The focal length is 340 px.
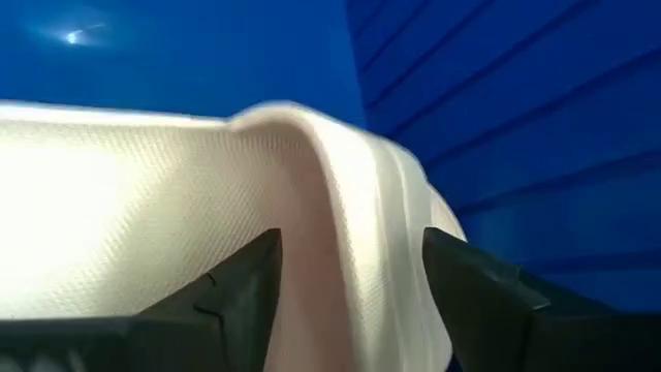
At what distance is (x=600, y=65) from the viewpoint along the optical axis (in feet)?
0.445

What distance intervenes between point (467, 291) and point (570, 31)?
0.135 meters

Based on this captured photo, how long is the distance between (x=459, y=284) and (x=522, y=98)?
0.393 ft

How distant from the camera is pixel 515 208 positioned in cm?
16.1

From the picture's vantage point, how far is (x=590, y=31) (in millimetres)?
140

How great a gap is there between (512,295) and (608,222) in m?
0.096

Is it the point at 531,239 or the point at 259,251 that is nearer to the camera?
the point at 259,251

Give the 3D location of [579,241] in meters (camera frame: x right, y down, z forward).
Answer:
(0.103, 0.023, 0.137)

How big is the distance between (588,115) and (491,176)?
4.9 centimetres

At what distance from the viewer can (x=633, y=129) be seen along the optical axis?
0.411 ft

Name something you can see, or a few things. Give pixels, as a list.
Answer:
- pink slide [207, 238]

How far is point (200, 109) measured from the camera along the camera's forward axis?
0.194m

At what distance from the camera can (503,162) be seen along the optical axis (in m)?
0.169

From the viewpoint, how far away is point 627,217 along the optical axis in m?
0.124

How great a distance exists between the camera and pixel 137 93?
0.181 m

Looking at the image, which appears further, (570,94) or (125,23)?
(125,23)

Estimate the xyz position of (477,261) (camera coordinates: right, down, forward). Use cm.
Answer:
(3.6, 1.9, 8.1)
